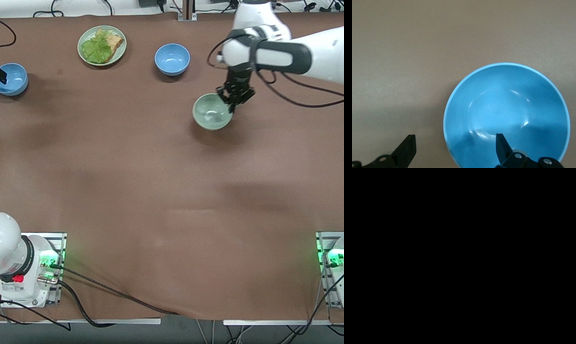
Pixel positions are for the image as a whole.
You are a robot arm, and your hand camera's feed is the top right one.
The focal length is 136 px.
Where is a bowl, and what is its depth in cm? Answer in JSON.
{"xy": [509, 105], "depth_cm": 19.0}
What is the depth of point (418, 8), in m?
0.212
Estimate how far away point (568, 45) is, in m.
0.200
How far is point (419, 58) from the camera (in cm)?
20.7
